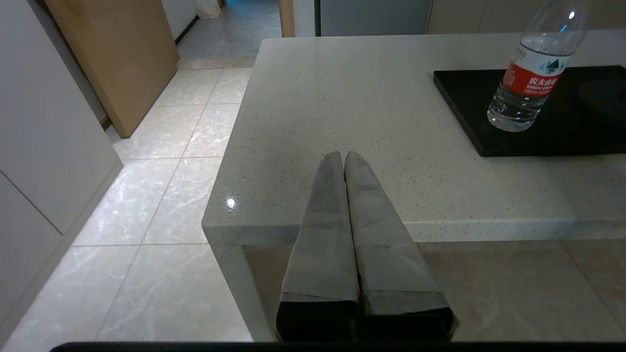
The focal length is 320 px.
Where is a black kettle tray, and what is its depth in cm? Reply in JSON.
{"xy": [566, 132], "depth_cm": 48.3}
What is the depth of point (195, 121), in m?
2.205
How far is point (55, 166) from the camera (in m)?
1.364
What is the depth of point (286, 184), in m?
0.427
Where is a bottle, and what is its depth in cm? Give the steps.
Position in the image: (553, 35)
Opposite edges: (517, 49), (561, 74)
Size in the image = √((561 − 517)² + (74 − 49)²) = 51 px
True size ≈ 6.5 cm
Distance from the camera = focal length × true size / size in the image = 320 × 6.5 / 51 = 40.8 cm
